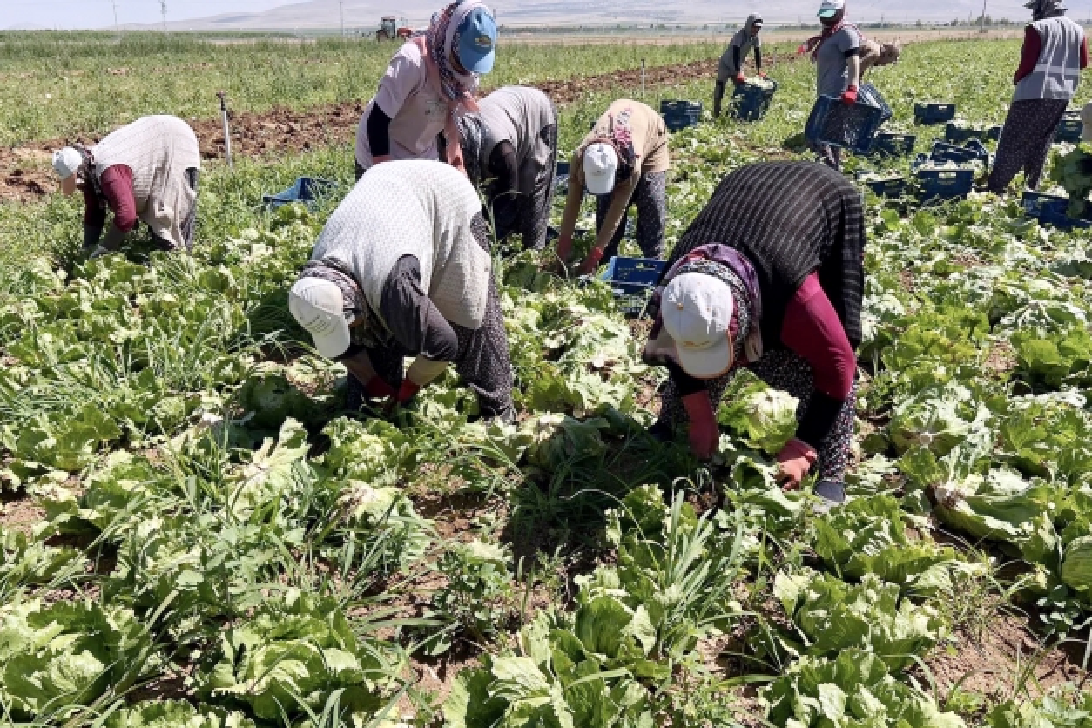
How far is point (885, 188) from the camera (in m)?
6.883
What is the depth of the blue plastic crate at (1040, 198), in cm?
614.8
